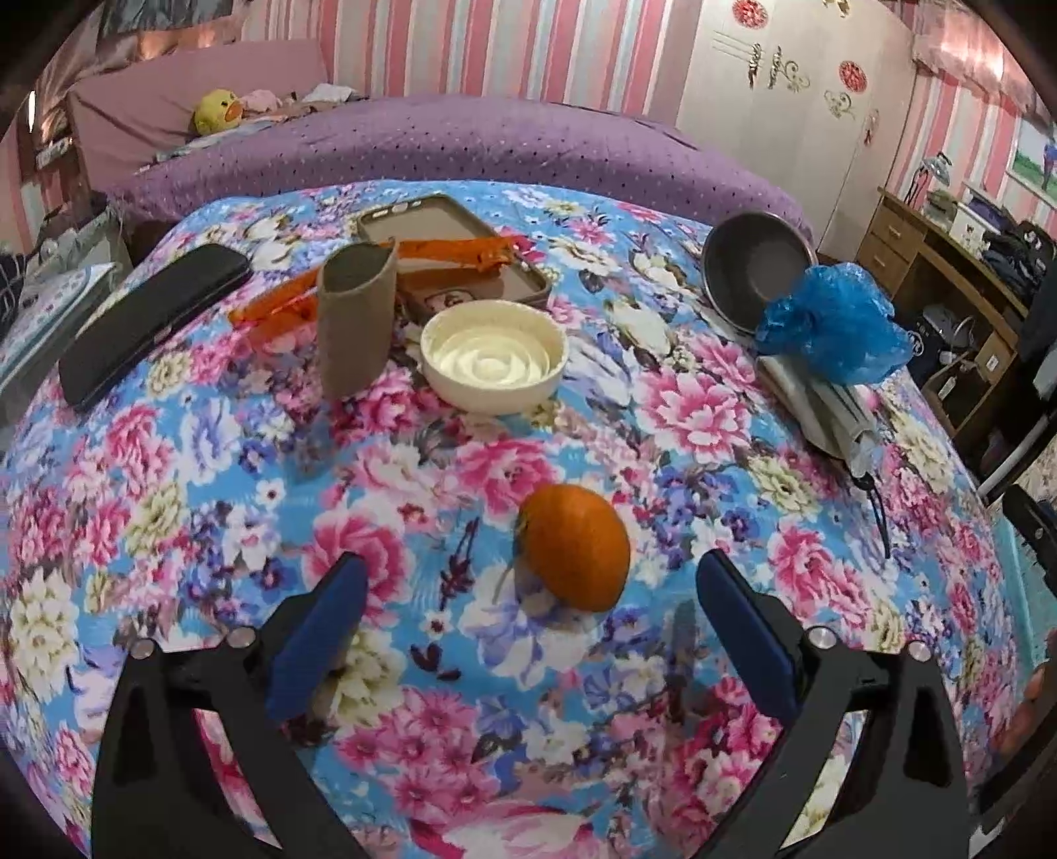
[request] With a dark bar growing down from the image's top, would the orange fruit at pixel (573, 546) stay uncovered longer than the brown cardboard tube?
[reply] yes
[request] Calling sorted(objects, key=lambda o: o.y) on pixel coordinates with y pointing down, which is last, the brown cardboard tube or the orange fruit at pixel (573, 546)?
[reply] the orange fruit
[request] Suppose the orange fruit at pixel (573, 546) stays put and the brown cardboard tube gets nudged toward it. Seen from the camera, does the brown cardboard tube slide left or right?
[reply] right
